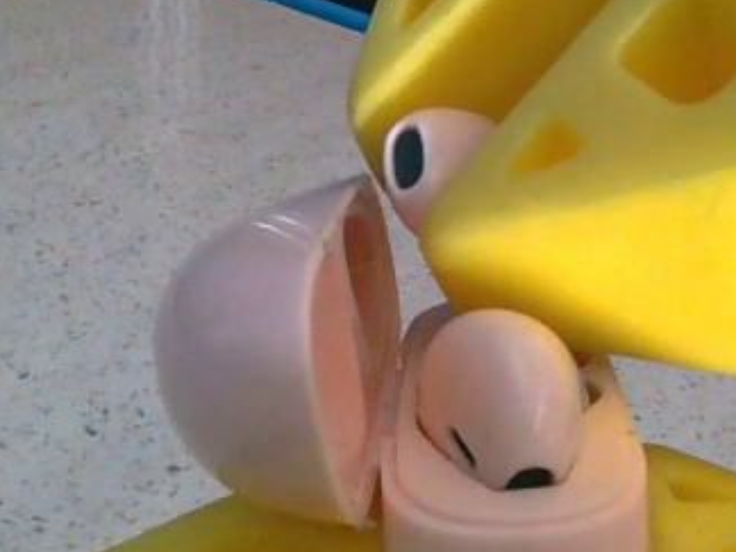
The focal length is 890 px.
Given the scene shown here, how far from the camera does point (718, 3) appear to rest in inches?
2.47

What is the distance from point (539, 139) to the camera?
0.068 meters

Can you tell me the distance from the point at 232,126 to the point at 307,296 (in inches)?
17.66

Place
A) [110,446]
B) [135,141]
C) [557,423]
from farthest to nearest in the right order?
[135,141] → [110,446] → [557,423]

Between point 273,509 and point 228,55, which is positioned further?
point 228,55

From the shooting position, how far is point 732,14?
6.2cm

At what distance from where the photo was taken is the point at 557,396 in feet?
0.211

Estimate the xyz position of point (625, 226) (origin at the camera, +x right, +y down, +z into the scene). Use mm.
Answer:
(19, -4, 62)

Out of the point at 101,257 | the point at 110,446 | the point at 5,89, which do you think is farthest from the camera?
the point at 5,89

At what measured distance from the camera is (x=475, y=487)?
0.208ft

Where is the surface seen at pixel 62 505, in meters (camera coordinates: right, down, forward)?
(-0.087, 0.066, 0.283)

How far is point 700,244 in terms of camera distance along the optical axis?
6.2cm

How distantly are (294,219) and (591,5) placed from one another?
0.119 feet

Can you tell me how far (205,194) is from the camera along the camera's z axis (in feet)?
1.429

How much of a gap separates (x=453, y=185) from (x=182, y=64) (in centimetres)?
51.5

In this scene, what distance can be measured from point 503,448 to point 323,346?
1.4 centimetres

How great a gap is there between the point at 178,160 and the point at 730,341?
41.3cm

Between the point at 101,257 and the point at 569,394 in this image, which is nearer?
the point at 569,394

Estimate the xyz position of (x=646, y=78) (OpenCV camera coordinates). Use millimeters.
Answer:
(22, -16, 67)

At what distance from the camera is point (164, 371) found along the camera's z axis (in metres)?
0.069

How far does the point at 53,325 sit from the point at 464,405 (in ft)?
1.005

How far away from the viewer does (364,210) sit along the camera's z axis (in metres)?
0.084
